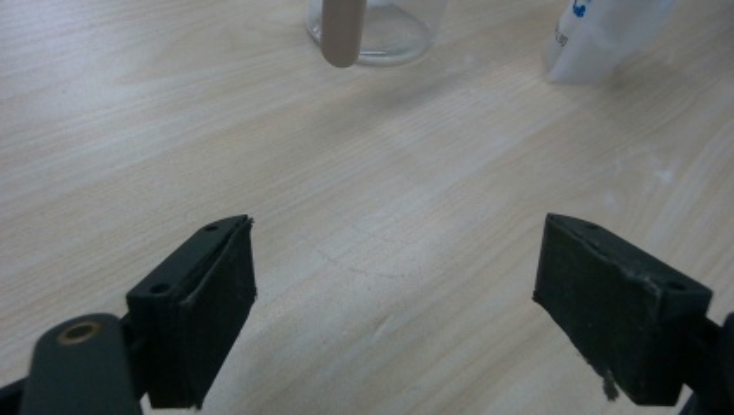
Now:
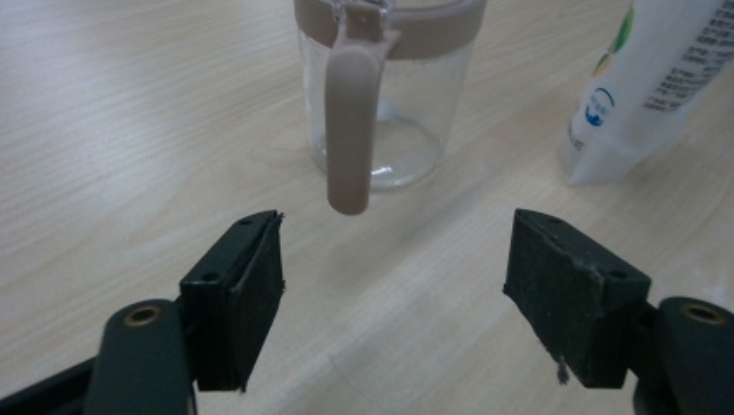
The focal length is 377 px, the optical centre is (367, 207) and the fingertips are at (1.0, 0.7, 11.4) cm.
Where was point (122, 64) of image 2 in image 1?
out of view
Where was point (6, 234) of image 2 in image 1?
out of view
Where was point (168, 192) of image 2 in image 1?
[161, 45]
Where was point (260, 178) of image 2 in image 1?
[255, 44]
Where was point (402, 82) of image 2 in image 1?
out of view
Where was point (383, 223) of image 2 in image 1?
[370, 90]
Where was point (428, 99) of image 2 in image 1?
out of view
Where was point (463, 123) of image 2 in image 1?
[454, 21]
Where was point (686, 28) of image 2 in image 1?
out of view
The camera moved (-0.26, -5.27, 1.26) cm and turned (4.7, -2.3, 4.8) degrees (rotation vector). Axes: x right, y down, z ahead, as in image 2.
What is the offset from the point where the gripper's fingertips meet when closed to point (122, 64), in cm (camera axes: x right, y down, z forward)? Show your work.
Same point in image 1: out of view, so can't triangulate
Estimated depth ≈ 26.7 cm
Right of the camera ≈ -17.6 cm
Down from the camera ≈ -10.3 cm
Offset = (right, down, depth) − fingertips = (-17.6, -10.3, 26.7) − (1.0, 0.7, 11.4) = (-18.6, -11.0, 15.3) cm
Between the fingers? no
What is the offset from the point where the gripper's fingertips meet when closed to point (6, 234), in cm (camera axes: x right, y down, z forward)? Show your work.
Same point in image 1: out of view, so can't triangulate
Estimated depth ≈ 17.5 cm
Right of the camera ≈ -16.9 cm
Down from the camera ≈ 1.2 cm
Offset = (right, down, depth) − fingertips = (-16.9, 1.2, 17.5) − (1.0, 0.7, 11.4) = (-17.9, 0.5, 6.1) cm
Between the fingers? no
